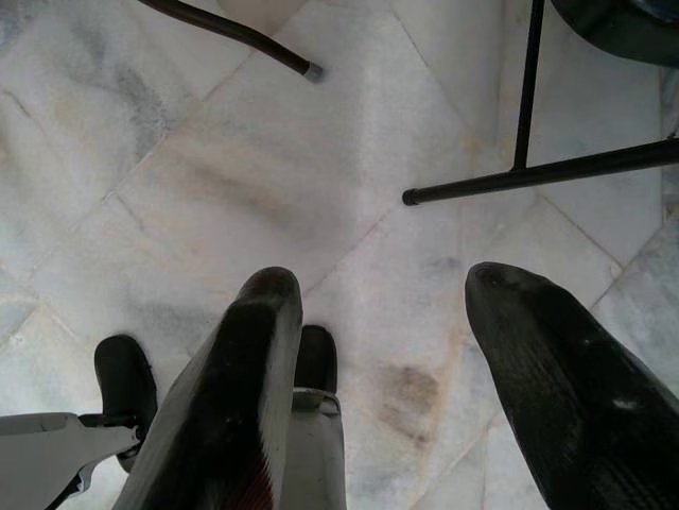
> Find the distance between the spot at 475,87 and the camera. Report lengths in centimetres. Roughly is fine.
67 centimetres
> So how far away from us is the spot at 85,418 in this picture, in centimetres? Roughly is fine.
49 centimetres
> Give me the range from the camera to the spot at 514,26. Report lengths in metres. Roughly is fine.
0.68 metres
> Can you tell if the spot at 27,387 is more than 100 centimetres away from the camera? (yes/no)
no
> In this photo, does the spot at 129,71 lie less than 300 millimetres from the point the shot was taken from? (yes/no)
no
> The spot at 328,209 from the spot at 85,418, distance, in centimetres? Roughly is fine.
41 centimetres
